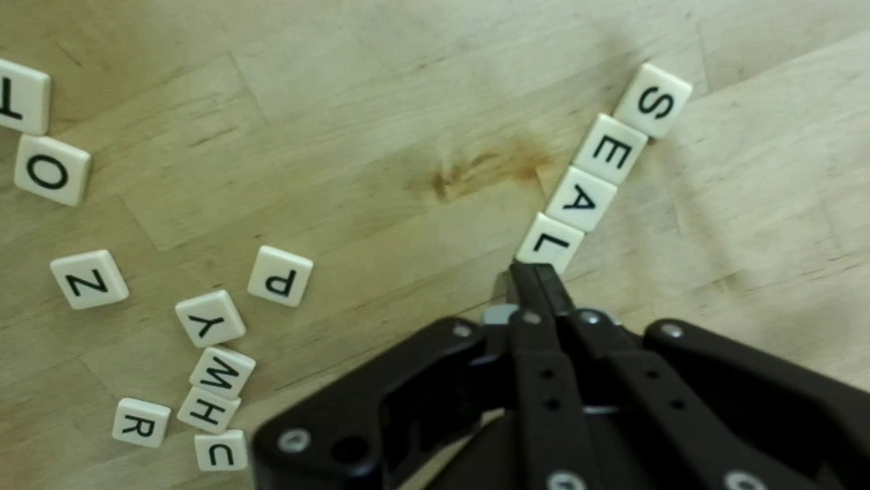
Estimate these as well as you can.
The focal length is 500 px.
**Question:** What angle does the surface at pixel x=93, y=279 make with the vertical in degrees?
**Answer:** 89

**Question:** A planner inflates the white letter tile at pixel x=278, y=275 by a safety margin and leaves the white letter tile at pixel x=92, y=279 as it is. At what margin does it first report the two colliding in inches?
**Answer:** 1.6

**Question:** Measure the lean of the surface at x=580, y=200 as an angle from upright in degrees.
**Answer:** 88

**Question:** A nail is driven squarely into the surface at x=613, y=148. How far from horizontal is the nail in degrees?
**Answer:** 86

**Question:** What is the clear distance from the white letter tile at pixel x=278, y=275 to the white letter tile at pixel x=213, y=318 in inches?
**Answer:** 0.3

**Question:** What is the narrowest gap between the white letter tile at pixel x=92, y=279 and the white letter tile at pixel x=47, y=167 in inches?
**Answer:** 0.7

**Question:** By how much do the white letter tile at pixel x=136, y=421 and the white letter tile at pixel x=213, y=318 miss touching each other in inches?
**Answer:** 1.4

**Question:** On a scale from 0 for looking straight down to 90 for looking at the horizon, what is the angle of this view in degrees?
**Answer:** 23

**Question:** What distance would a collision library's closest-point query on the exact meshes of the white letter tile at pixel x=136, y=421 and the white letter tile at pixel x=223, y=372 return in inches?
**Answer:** 0.7

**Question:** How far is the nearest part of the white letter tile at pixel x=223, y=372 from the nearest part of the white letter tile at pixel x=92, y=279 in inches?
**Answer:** 1.3

